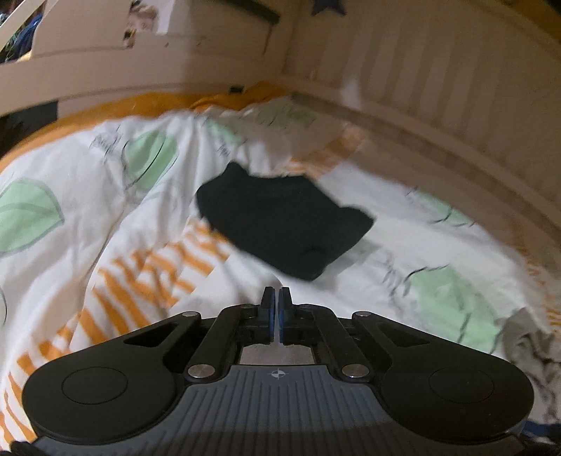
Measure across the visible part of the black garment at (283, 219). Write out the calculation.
Real size ≈ 23.5 cm
Edge pixels: (215, 178), (341, 254)
Apparent size = √((341 - 215)² + (254 - 178)²) = 147 px
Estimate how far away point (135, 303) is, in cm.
23.6
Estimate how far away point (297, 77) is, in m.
1.06
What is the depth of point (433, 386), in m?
0.05
